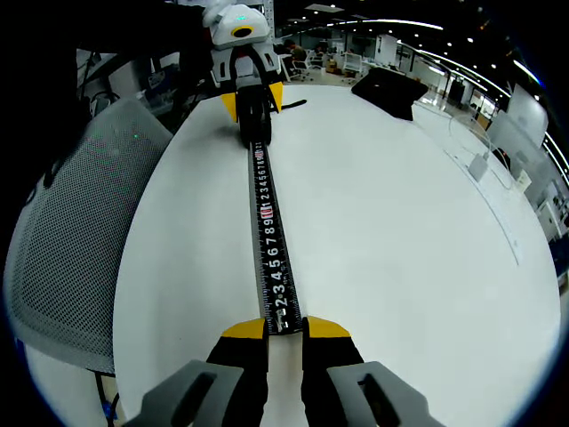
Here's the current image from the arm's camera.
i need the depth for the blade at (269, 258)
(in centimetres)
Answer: 14.3
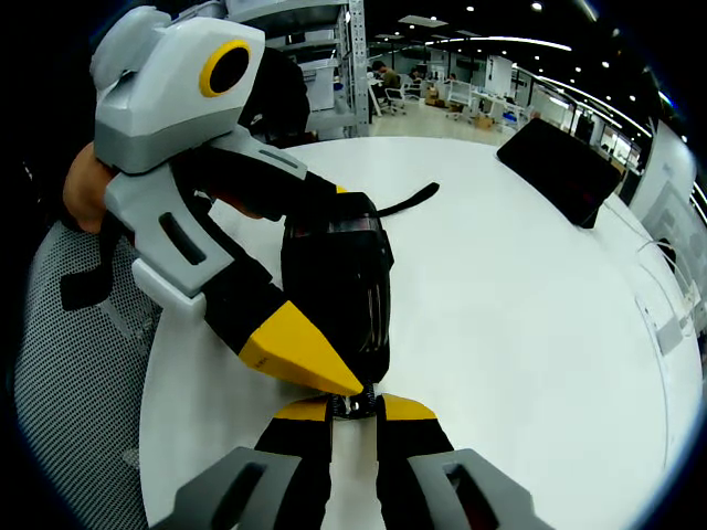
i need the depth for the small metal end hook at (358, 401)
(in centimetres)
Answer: 11.2
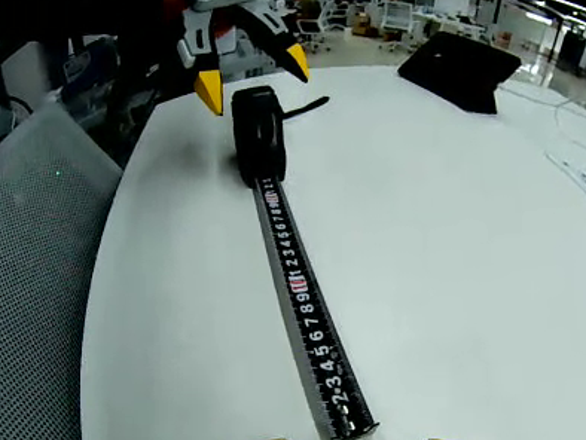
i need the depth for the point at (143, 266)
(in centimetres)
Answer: 25.2
